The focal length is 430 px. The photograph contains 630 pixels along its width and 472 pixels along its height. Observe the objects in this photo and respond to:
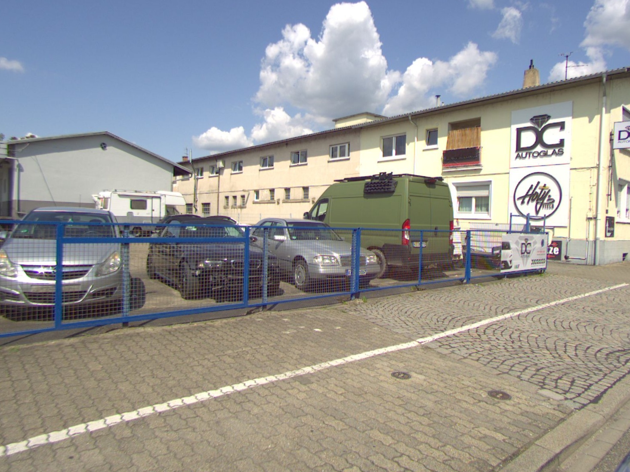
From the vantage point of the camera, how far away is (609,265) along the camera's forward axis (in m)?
16.3

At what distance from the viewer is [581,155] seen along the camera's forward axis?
17.4 meters

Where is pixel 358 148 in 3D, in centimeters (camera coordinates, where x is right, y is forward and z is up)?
(271, 2677, 533)

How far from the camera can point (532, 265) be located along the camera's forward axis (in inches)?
496

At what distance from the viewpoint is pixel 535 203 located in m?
18.8

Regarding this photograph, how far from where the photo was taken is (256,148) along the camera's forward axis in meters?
35.5

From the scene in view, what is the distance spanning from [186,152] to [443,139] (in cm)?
4309

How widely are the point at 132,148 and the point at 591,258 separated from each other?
30310 mm

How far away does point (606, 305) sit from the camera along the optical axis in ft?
25.9

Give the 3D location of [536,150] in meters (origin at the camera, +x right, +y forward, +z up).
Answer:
(9.69, 18.69, 3.59)

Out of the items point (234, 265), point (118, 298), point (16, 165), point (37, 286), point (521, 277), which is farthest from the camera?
point (16, 165)

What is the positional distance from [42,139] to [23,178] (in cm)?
279

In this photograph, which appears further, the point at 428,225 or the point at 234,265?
the point at 428,225

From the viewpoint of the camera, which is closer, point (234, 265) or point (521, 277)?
point (234, 265)

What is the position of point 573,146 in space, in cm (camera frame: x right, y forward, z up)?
(1064, 1762, 356)

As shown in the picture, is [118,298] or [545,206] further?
[545,206]

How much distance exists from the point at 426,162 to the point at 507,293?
14916mm

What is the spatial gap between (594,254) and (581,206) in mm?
1909

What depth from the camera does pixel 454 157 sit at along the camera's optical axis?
21.5m

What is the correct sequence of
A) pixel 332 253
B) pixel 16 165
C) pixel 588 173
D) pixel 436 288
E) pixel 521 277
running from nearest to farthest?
pixel 332 253, pixel 436 288, pixel 521 277, pixel 588 173, pixel 16 165

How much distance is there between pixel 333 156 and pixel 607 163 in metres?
17.8

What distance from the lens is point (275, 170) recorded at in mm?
33474

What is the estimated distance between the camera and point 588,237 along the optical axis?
17.2 meters
